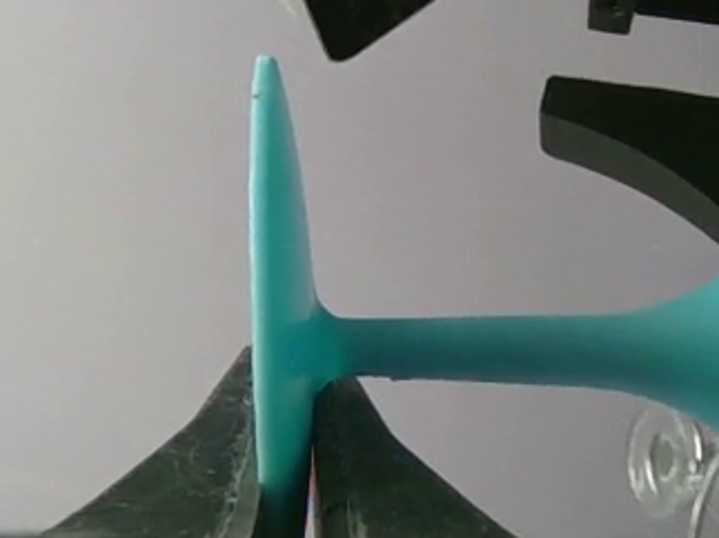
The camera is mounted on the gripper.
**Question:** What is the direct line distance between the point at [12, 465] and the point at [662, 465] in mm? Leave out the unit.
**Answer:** 475

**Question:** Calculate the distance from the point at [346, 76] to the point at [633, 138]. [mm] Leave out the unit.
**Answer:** 623

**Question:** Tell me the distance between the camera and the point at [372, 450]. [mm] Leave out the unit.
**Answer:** 102

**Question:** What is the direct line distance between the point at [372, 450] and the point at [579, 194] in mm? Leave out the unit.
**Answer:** 757

